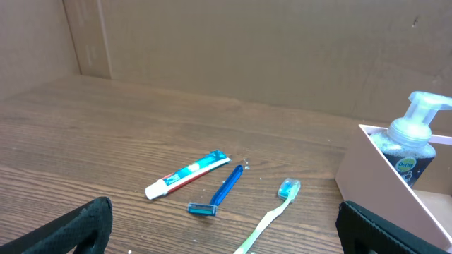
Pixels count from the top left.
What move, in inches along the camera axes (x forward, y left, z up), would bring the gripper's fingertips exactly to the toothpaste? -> [8.2, 3.1, -1.6]
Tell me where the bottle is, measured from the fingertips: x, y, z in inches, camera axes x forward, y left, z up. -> [7.4, -8.8, 0.5]
